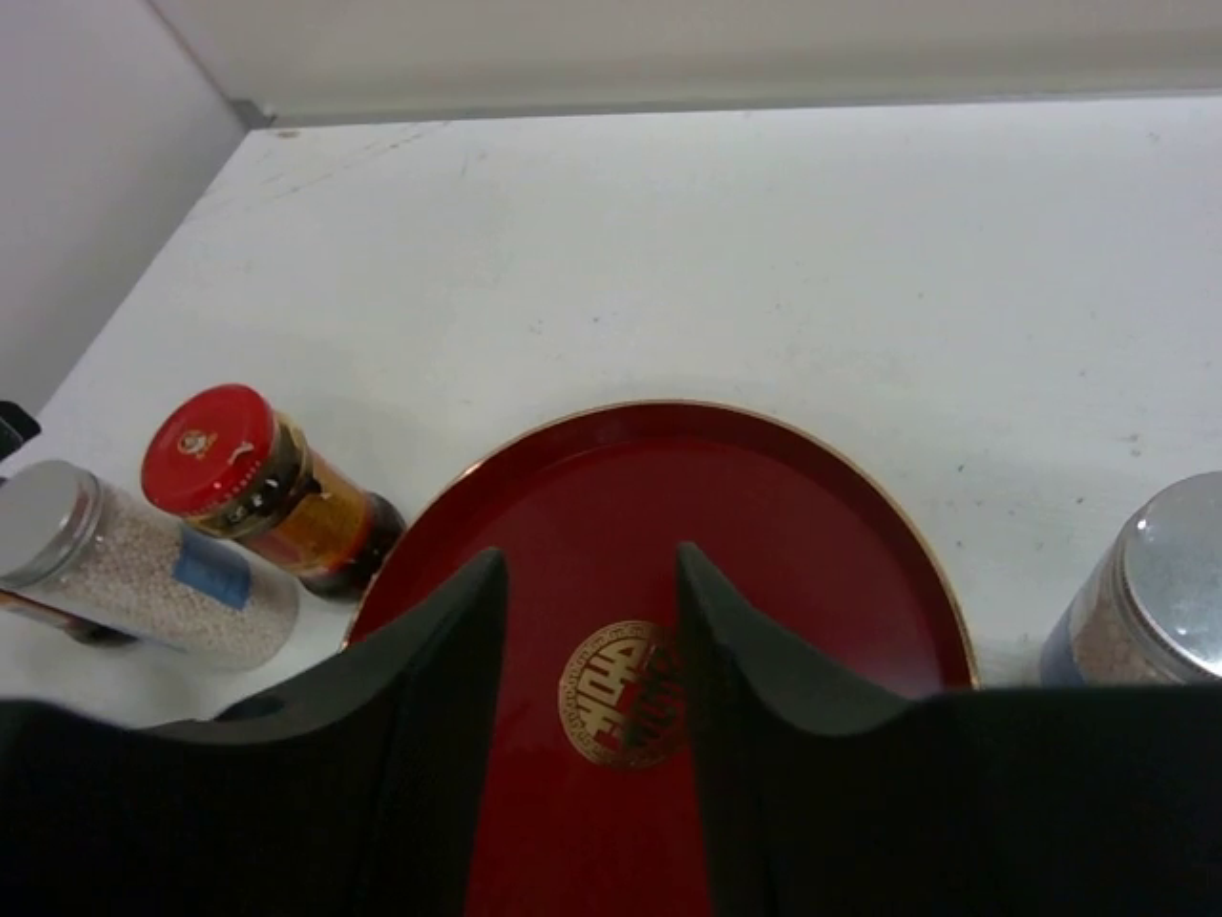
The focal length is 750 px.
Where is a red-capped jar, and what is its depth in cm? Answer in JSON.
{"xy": [231, 467], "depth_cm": 32.2}
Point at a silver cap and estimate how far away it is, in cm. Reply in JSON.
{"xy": [52, 497], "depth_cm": 32.4}
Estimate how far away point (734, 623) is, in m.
0.101
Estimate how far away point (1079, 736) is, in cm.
3.3
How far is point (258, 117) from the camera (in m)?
0.801
